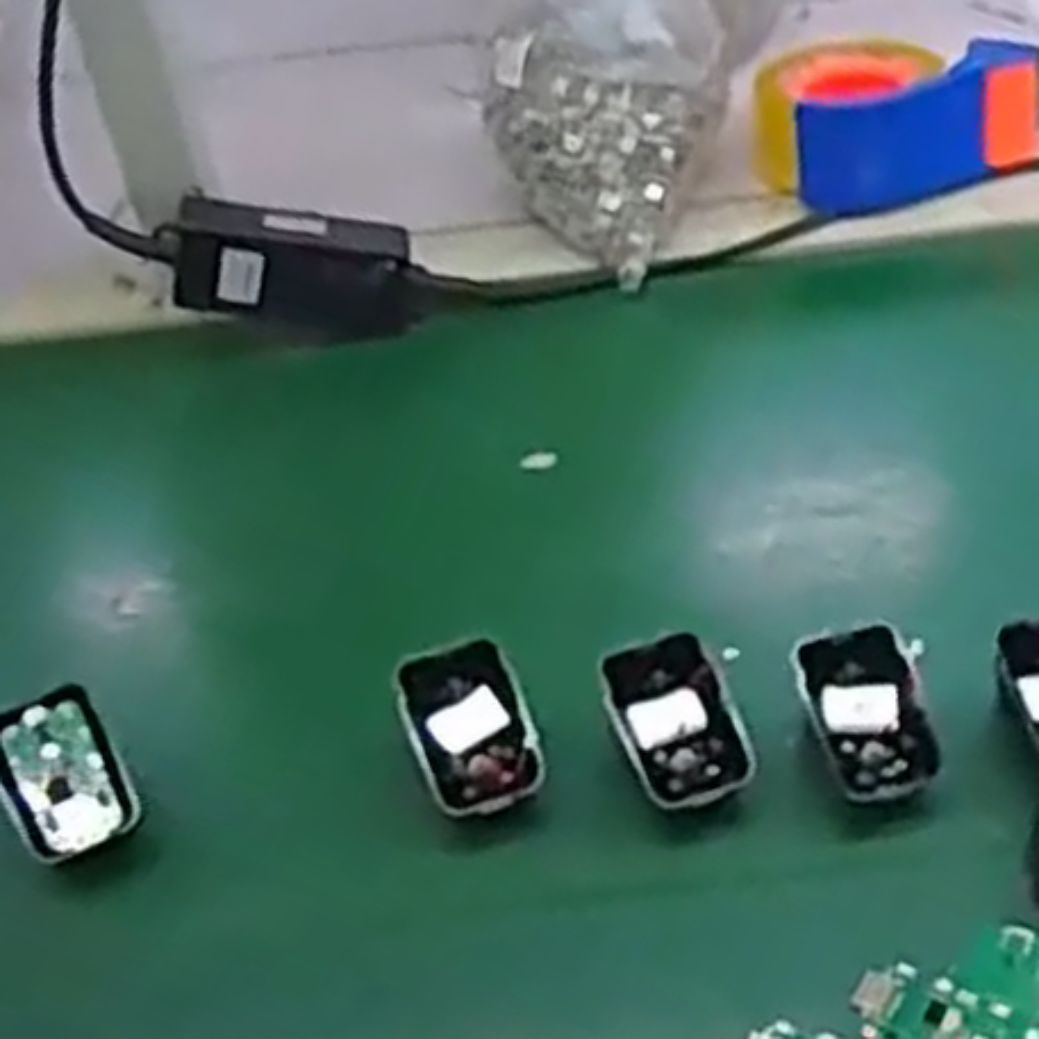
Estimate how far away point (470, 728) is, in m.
0.63
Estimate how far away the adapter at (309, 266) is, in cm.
84.1
